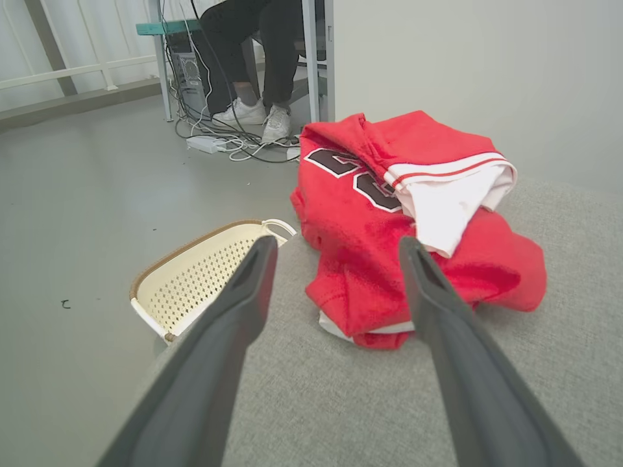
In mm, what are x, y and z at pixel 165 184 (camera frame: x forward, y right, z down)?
(1364, -597, -203)

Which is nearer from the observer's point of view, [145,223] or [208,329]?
[208,329]

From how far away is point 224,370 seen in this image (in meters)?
0.071

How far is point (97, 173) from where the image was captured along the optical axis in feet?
4.999

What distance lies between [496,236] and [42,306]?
1.014 metres

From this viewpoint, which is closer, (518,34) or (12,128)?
(518,34)

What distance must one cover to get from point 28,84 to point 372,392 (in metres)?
2.854

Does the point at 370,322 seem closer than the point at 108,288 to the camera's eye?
Yes

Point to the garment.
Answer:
(400,214)

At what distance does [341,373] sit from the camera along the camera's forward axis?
210mm

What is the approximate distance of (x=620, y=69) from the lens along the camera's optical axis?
1.517 ft

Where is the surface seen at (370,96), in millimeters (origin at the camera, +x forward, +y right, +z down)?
(809, 155, -359)

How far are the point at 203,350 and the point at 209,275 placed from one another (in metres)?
0.689

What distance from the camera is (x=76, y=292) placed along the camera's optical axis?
2.825 ft

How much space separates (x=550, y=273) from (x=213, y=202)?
44.28 inches

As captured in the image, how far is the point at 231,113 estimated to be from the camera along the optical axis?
1671mm

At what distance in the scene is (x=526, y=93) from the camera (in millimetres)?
574

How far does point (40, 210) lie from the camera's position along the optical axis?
1260mm
